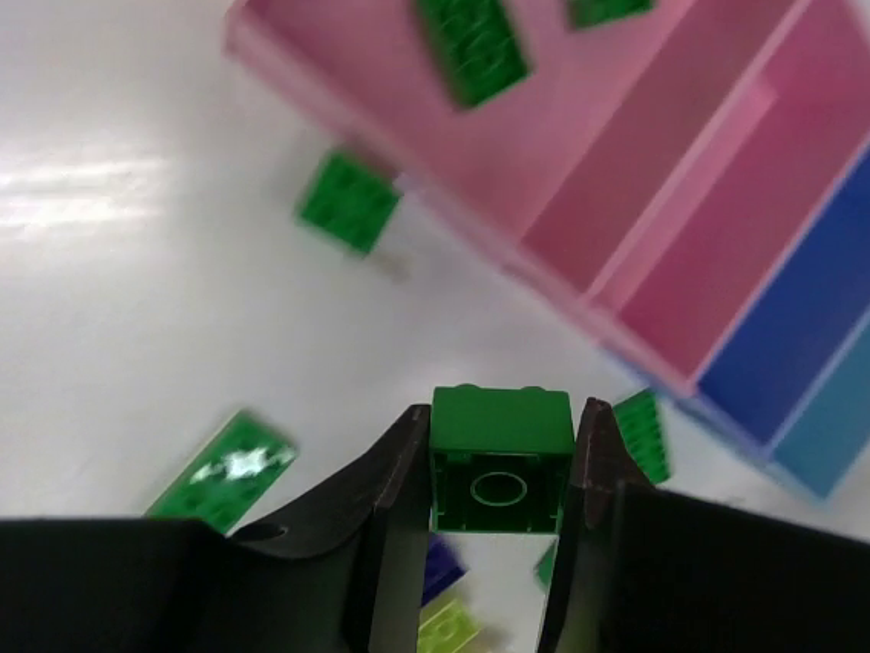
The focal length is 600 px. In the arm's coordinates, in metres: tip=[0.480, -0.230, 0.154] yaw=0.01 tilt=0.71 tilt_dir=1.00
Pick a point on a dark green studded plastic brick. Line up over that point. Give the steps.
Dark green studded plastic brick: pixel (470, 36)
Where the gripper would land: (346, 309)
Offset right in the image ≈ 0.048 m
Offset up in the image ≈ 0.108 m
Image right, in the arm's axes = (cos(yaw), sin(yaw)) = (cos(0.01), sin(0.01)) = (1.000, 0.010)
Image up, in the arm's axes = (-sin(yaw), cos(yaw)) = (-0.010, 1.000)
Move = offset right · image right + offset up · image up = 0.048 · (1.000, 0.010) + 0.108 · (-0.010, 1.000) = (0.047, 0.108) m
New position = tip + move = (0.480, -0.230) + (0.047, 0.108) = (0.527, -0.122) m
Length of the move = √(0.047² + 0.108²) = 0.118 m
Already lined up (within 0.02 m)? 0.118 ≥ 0.02, so no
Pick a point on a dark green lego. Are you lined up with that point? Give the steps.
Dark green lego: pixel (598, 3)
Where the gripper would land: (346, 309)
Offset right in the image ≈ 0.104 m
Offset up in the image ≈ 0.125 m
Image right, in the arm's axes = (cos(yaw), sin(yaw)) = (cos(0.01), sin(0.01)) = (1.000, 0.010)
Image up, in the arm's axes = (-sin(yaw), cos(yaw)) = (-0.010, 1.000)
Move = offset right · image right + offset up · image up = 0.104 · (1.000, 0.010) + 0.125 · (-0.010, 1.000) = (0.103, 0.126) m
New position = tip + move = (0.480, -0.230) + (0.103, 0.126) = (0.583, -0.104) m
Length of the move = √(0.103² + 0.126²) = 0.163 m
Lined up (within 0.02 m)? 0.163 ≥ 0.02, so no
